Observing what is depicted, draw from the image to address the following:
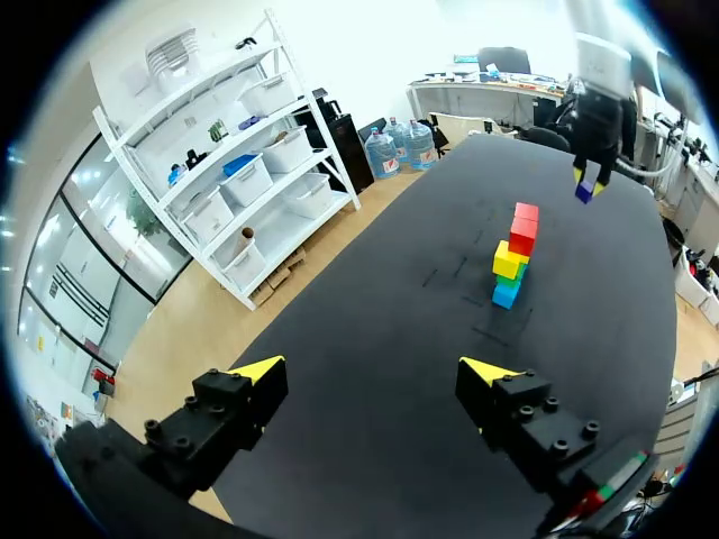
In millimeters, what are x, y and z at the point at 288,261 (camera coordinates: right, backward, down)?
(-566, -1566, -93)

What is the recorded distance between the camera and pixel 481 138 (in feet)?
2.086

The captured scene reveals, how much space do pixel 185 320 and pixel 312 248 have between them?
1.388 meters

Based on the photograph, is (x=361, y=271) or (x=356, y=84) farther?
(x=356, y=84)

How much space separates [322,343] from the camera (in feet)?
1.119

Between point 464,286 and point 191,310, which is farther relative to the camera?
point 191,310

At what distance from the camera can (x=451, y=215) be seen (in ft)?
1.426

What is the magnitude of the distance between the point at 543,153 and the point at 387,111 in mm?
1986

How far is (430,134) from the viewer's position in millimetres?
1570

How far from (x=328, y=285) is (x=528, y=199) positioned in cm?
44.7

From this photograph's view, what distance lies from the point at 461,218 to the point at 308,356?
364 millimetres

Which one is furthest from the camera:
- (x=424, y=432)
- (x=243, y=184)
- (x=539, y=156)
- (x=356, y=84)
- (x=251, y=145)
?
(x=356, y=84)

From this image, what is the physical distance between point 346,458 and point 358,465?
0.72 inches

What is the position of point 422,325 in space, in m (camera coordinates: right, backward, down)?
(0.073, -0.315, 0.070)

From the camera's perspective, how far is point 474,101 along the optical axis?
1.918 metres

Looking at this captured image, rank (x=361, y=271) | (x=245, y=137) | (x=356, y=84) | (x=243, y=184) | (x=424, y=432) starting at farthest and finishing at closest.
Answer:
(x=356, y=84)
(x=243, y=184)
(x=245, y=137)
(x=361, y=271)
(x=424, y=432)

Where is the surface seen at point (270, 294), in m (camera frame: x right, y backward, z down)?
(-0.667, -1.480, 0.136)

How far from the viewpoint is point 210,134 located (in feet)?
3.290

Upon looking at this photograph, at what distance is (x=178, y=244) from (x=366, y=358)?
2956 millimetres

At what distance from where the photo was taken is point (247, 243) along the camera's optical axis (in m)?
1.269

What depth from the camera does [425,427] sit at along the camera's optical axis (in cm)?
22.8

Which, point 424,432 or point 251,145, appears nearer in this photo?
point 424,432

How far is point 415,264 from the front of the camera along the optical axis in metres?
0.385
